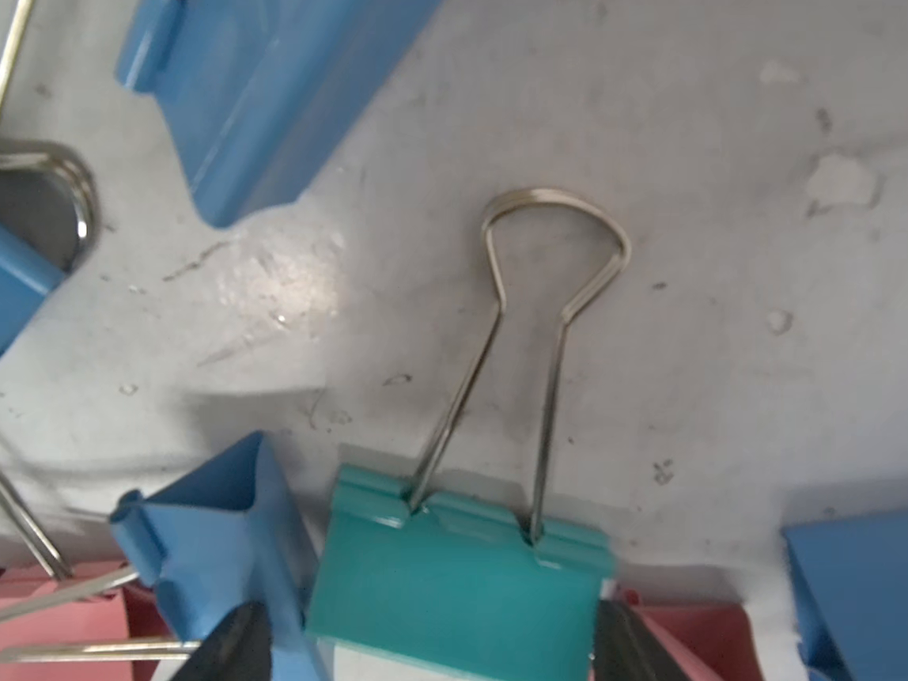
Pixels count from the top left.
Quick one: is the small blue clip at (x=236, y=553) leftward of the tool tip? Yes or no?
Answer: Yes
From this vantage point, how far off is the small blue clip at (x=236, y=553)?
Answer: Approximately 8.3 centimeters
